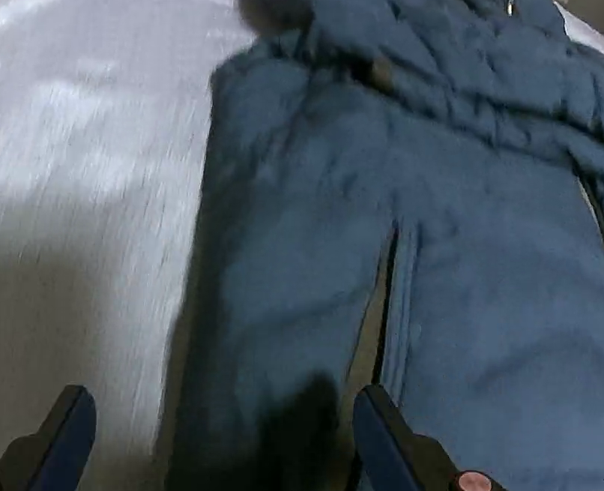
the surface at <530, 387> depth from viewpoint (metres): 0.158
the navy quilted jacket near <484, 240> observed depth (metres): 0.187
lens-to-surface at <100, 132> distance (metres): 0.197
